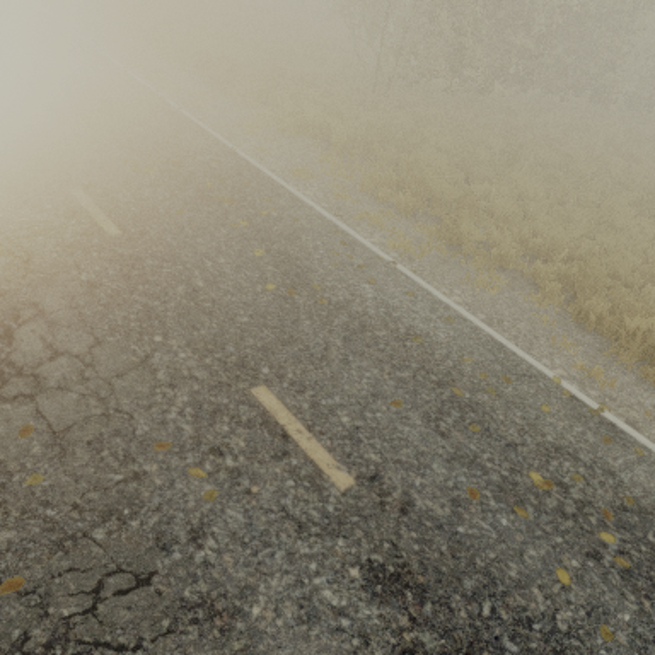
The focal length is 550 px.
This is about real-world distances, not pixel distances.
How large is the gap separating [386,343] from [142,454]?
3.20m

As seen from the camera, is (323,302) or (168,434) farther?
(323,302)

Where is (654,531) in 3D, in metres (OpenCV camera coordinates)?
(3.16, 1.97, 4.83)

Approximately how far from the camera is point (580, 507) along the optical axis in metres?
4.93

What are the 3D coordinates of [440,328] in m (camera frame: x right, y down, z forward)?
(1.54, 0.05, 7.32)

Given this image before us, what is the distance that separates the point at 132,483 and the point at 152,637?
1313 millimetres

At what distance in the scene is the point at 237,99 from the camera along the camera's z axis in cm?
1545

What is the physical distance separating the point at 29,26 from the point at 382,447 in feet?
55.0

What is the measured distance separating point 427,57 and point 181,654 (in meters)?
18.2

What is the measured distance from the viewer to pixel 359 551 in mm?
4141

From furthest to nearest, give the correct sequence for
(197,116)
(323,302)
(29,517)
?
(197,116), (323,302), (29,517)

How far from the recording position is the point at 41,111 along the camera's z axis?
36.4 ft

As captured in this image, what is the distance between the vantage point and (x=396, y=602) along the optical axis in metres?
3.81

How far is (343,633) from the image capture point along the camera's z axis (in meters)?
3.57

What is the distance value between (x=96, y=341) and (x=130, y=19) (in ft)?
58.9

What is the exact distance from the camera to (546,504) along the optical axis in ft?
16.0

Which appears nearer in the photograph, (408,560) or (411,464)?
(408,560)

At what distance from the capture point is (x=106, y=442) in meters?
4.74

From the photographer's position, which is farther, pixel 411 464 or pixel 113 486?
pixel 411 464

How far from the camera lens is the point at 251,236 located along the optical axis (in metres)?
8.48

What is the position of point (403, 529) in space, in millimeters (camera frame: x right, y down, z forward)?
(643, 1718, 4377)

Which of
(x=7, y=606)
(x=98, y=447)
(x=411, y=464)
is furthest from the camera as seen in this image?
(x=411, y=464)

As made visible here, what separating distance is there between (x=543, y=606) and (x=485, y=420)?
86.1 inches
